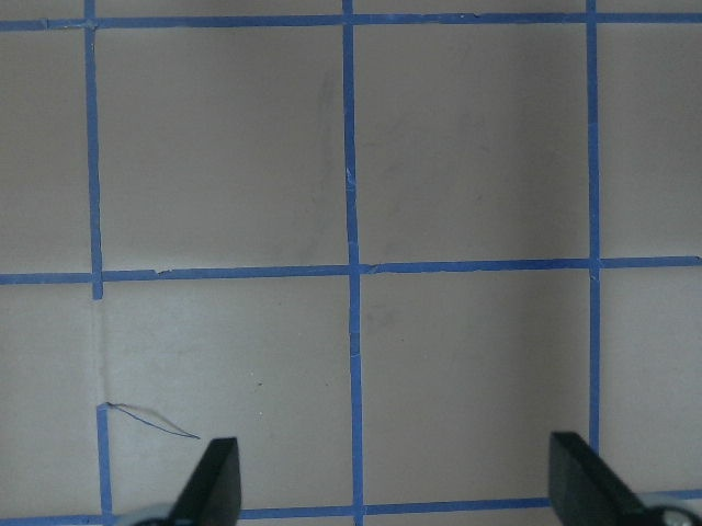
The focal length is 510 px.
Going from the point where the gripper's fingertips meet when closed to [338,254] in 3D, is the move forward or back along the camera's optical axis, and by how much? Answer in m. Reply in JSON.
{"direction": "forward", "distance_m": 0.337}

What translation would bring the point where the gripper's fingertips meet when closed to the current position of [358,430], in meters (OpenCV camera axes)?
(-0.007, 0.108, 0.345)

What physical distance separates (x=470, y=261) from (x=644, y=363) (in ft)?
0.676

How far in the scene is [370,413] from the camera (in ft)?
1.657

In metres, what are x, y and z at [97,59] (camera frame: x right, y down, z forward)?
(-0.242, -0.192, 0.480)

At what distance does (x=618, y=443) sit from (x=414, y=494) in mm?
213

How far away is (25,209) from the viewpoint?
48.4cm

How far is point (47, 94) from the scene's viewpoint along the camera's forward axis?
0.480 m

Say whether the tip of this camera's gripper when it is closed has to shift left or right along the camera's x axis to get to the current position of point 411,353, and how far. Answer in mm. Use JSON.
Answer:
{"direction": "right", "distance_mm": 46}

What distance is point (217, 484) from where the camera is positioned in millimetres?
123

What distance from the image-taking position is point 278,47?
1.592 ft

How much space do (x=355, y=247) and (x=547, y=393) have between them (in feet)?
0.794

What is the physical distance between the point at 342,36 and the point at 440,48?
0.094 m

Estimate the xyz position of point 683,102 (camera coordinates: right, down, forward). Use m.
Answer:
(0.326, -0.159, 0.501)

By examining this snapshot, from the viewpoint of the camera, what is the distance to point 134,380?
0.496m

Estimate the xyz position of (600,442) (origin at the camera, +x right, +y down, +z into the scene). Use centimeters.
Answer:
(25.0, 18.1, 51.5)

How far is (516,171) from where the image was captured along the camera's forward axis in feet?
1.636

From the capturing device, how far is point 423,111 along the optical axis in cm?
49.3

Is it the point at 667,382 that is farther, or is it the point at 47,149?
the point at 667,382

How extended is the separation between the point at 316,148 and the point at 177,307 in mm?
204

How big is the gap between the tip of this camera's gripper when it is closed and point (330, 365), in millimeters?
346

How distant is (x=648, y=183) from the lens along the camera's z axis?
0.503 metres

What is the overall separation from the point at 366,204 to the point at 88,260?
0.273m
